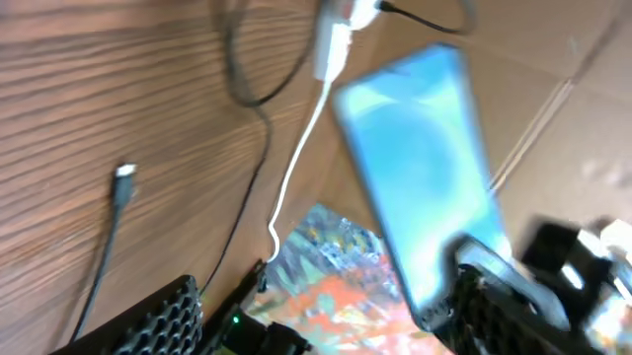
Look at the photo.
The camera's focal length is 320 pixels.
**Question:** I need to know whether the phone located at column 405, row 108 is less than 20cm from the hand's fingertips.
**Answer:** Yep.

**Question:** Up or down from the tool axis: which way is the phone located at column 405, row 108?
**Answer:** Up.

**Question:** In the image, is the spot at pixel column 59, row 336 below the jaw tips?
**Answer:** Yep.

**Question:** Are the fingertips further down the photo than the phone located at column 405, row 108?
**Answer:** Yep.

